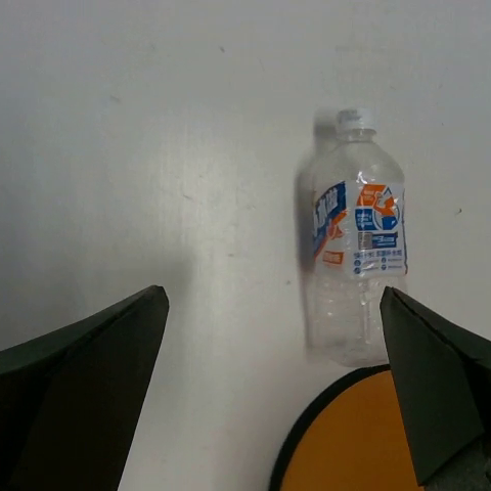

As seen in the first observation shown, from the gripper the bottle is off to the right.
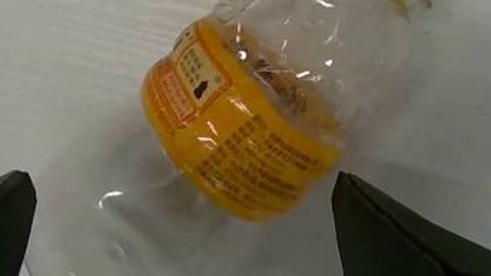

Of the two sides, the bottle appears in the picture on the left.
